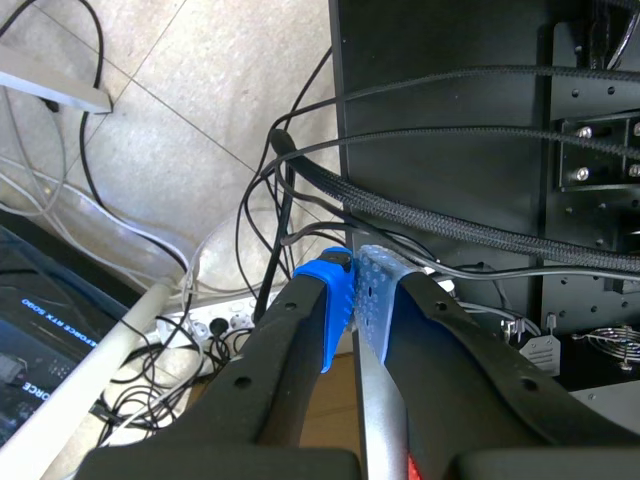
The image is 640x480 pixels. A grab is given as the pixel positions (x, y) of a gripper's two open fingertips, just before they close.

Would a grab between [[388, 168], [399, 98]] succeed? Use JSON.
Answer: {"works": true}

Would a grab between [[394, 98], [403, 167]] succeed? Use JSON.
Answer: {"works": true}

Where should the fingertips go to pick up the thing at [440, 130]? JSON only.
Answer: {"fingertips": [[392, 115], [394, 152]]}

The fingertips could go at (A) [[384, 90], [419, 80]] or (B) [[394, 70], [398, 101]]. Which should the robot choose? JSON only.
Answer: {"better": "B", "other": "too_narrow"}

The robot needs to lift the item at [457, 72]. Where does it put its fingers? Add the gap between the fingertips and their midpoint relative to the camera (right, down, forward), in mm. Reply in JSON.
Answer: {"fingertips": [[400, 65], [403, 104]], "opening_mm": 27, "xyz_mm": [57, -119, 286]}

